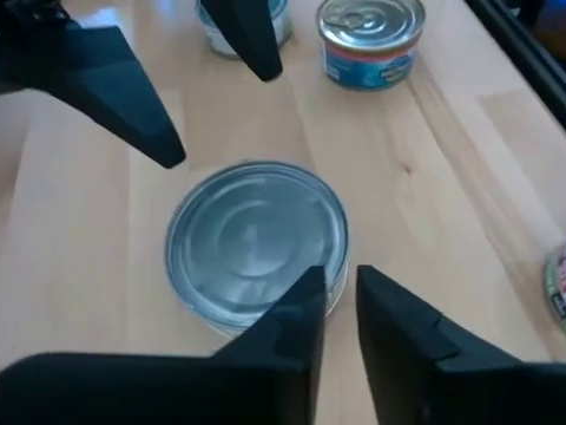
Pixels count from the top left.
Prompt: Not the pixel distance, the real one: how far is point [346, 53] from point [550, 108]?
Response: roughly 16.2 centimetres

Prompt: Determine the distance from point [61, 324] to point [275, 332].
Response: Straight line: 22.0 centimetres.

Prompt: Depth estimate for point [346, 53], please.
Response: It's 28.2 centimetres away.

Prompt: Point [550, 108]: less than 22 centimetres from camera? Write 1 for yes and 0 for no.
Response: 0

Prompt: checking depth order, point [275, 332] or point [48, 227] nearer the camera?
Response: The closer one is point [275, 332].

Prompt: How far are point [467, 171] and point [170, 293] from each other?
Response: 21.1 centimetres

Prompt: How far back from the lens is point [170, 293]?
Response: I'd estimate 23.7 centimetres.

